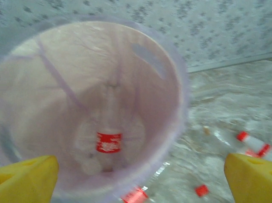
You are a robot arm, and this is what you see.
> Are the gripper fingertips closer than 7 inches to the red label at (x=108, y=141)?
Nope.
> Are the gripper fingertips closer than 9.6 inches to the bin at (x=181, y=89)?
Yep.
